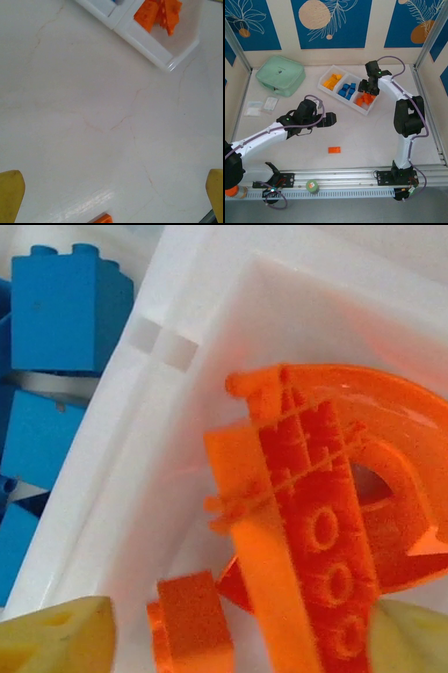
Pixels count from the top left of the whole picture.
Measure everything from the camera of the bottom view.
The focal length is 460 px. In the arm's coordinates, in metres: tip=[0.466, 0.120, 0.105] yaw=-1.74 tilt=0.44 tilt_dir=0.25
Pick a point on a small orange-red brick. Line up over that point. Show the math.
Small orange-red brick: at (194, 649)
Going straight down, the gripper lands at: (257, 592)
Offset right in the picture ≈ -0.024 m
Offset up in the picture ≈ -0.028 m
Picture right, in the arm's axes = (cos(yaw), sin(yaw)) = (cos(-1.74), sin(-1.74)) = (-0.168, -0.986)
Picture up, in the arm's axes = (-sin(yaw), cos(yaw)) = (0.986, -0.168)
Move = offset right * picture right + offset up * picture up = -0.024 * (-0.168, -0.986) + (-0.028) * (0.986, -0.168) = (-0.024, 0.028) m
New position = tip + move = (0.466, 0.120) + (-0.024, 0.028) = (0.442, 0.148) m
Distance to move = sqrt((-0.024)^2 + 0.028^2) = 0.037 m
Already lined up (within 0.02 m)? 0.037 >= 0.02, so no
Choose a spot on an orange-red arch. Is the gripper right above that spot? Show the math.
Orange-red arch: at (436, 469)
Going straight down, the gripper lands at: (257, 592)
Offset right in the picture ≈ 0.048 m
Offset up in the picture ≈ 0.027 m
Picture right, in the arm's axes = (cos(yaw), sin(yaw)) = (cos(-1.74), sin(-1.74)) = (-0.168, -0.986)
Picture up, in the arm's axes = (-sin(yaw), cos(yaw)) = (0.986, -0.168)
Move = offset right * picture right + offset up * picture up = 0.048 * (-0.168, -0.986) + 0.027 * (0.986, -0.168) = (0.019, -0.052) m
New position = tip + move = (0.466, 0.120) + (0.019, -0.052) = (0.485, 0.068) m
Distance to move = sqrt(0.019^2 + (-0.052)^2) = 0.055 m
Lined up (within 0.02 m)? 0.055 >= 0.02, so no
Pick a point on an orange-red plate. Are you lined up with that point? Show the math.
Orange-red plate: at (299, 550)
Going straight down, the gripper lands at: (257, 592)
Offset right in the picture ≈ 0.009 m
Offset up in the picture ≈ 0.010 m
Picture right, in the arm's axes = (cos(yaw), sin(yaw)) = (cos(-1.74), sin(-1.74)) = (-0.168, -0.986)
Picture up, in the arm's axes = (-sin(yaw), cos(yaw)) = (0.986, -0.168)
Move = offset right * picture right + offset up * picture up = 0.009 * (-0.168, -0.986) + 0.010 * (0.986, -0.168) = (0.008, -0.011) m
New position = tip + move = (0.466, 0.120) + (0.008, -0.011) = (0.474, 0.109) m
Distance to move = sqrt(0.008^2 + (-0.011)^2) = 0.014 m
Lined up (within 0.02 m)? 0.014 < 0.02, so yes
